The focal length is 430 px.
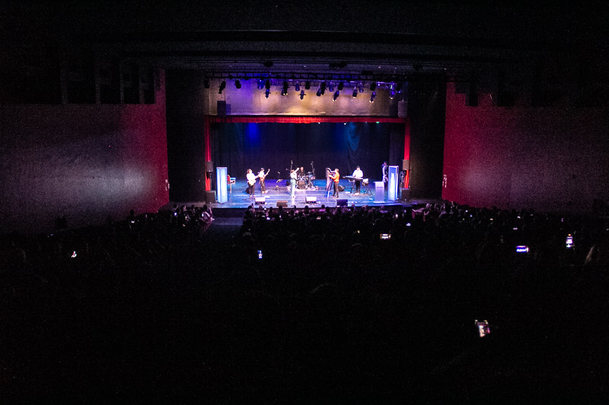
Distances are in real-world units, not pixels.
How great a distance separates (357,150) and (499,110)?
10679 millimetres

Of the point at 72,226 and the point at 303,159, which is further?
the point at 303,159

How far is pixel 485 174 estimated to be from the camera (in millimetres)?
15734

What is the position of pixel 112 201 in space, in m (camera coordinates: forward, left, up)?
(12.48, 5.53, 0.02)

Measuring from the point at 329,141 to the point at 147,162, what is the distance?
38.5 feet

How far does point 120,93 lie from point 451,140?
43.1 ft

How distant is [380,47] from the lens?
11094mm

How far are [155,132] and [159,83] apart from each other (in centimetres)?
193

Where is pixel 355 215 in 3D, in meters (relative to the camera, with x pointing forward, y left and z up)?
(10.66, -1.24, -0.32)

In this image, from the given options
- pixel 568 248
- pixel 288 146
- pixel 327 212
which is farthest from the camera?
pixel 288 146

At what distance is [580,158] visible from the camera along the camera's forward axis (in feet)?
38.1

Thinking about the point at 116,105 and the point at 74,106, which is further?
the point at 116,105

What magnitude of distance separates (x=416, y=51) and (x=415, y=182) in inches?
319

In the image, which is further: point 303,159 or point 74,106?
point 303,159

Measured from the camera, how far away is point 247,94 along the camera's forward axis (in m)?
17.9

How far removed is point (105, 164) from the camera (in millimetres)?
12141

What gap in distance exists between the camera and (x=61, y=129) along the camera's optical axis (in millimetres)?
10188

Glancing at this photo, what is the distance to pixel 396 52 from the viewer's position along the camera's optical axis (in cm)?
1211

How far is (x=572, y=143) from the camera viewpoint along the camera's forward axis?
11859 millimetres

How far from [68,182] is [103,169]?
1.55 metres

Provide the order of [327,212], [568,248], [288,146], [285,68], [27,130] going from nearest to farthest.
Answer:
1. [568,248]
2. [27,130]
3. [327,212]
4. [285,68]
5. [288,146]

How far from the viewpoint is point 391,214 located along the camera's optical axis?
11.3 meters

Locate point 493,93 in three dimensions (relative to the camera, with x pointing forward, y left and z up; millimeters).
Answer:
(14102, -6149, 3563)
